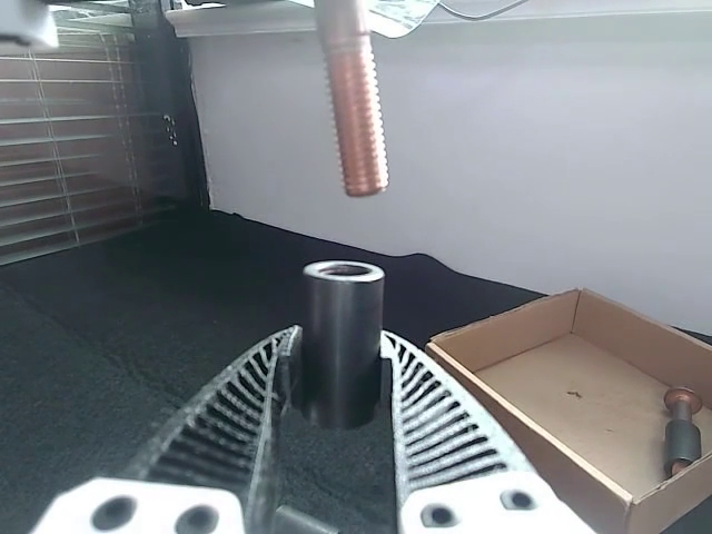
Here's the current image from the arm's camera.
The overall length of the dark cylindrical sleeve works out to 41 mm.
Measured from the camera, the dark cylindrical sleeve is 114 mm away.
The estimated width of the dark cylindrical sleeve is 19 mm.
